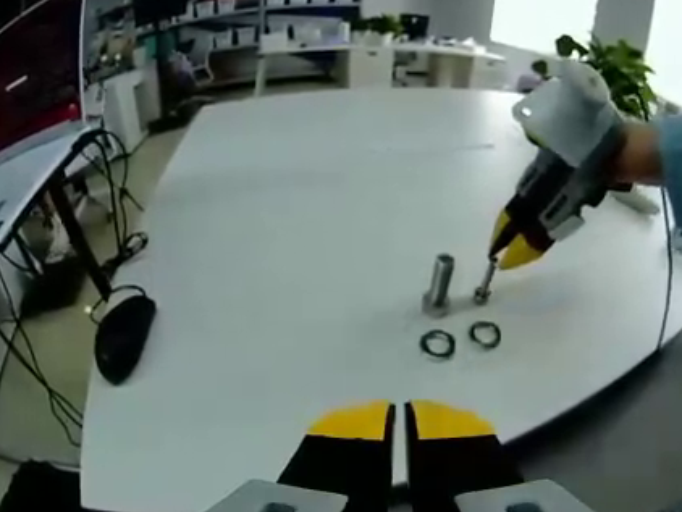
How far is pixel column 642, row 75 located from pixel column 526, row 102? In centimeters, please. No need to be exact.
They're about 90 cm apart.
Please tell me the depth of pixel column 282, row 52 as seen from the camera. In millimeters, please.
Roughly 2543 mm from the viewpoint.
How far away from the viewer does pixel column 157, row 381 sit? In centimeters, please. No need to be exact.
30 cm.
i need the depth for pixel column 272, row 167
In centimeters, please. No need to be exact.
65 cm or so.
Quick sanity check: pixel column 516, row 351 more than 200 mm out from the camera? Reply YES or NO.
YES.
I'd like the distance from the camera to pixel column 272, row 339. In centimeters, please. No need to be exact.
Looks like 34 cm.
